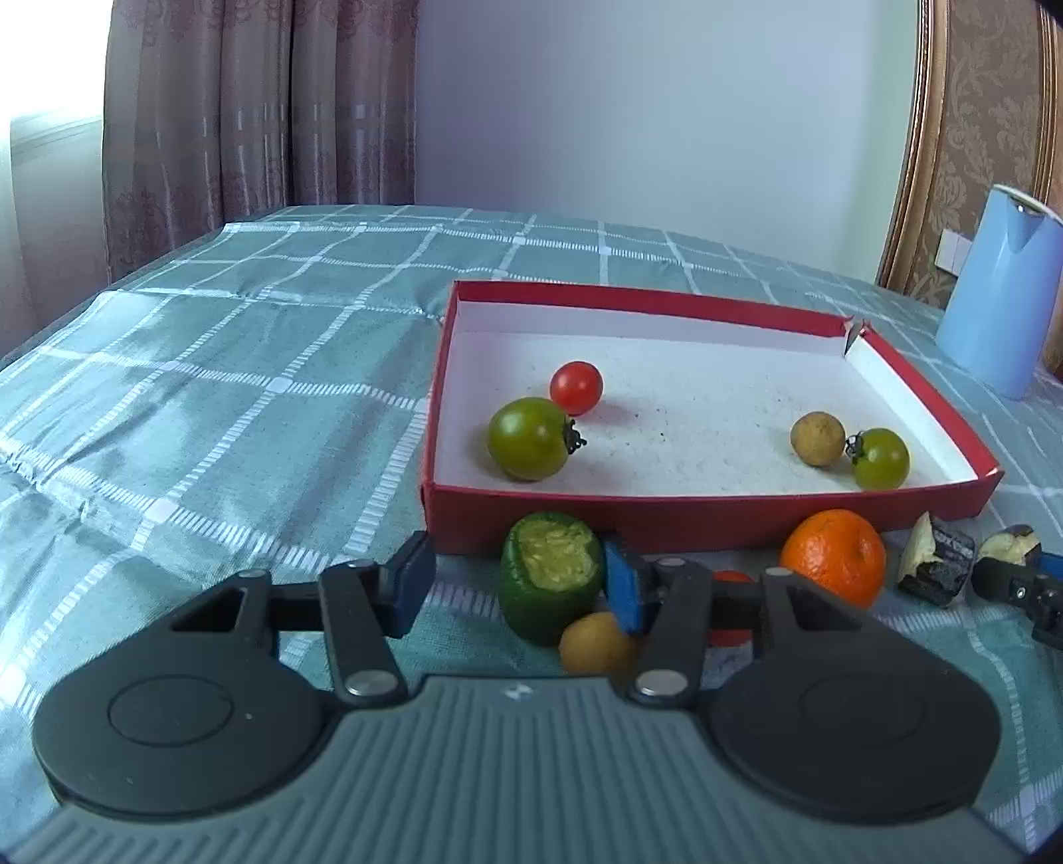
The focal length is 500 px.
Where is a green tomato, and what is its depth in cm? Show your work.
Position in the image: (533, 436)
Opposite edges: (500, 409), (560, 468)
Span in pixels = sqrt((560 - 500)**2 + (468 - 409)**2) = 84 px
Actual span ~ 3.4 cm
Depth = focal length * actual span / span in pixels = 500 * 3.4 / 84 = 20.2 cm
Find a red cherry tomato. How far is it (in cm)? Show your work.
Position in the image: (577, 385)
Opposite edges: (559, 369), (595, 405)
Span in pixels = sqrt((595 - 559)**2 + (405 - 369)**2) = 51 px
Actual span ~ 2.5 cm
Depth = focal length * actual span / span in pixels = 500 * 2.5 / 51 = 24.5 cm
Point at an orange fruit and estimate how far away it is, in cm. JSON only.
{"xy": [836, 547], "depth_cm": 14.5}
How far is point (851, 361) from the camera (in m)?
0.338
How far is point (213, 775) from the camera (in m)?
0.037
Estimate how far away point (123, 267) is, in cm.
60.7
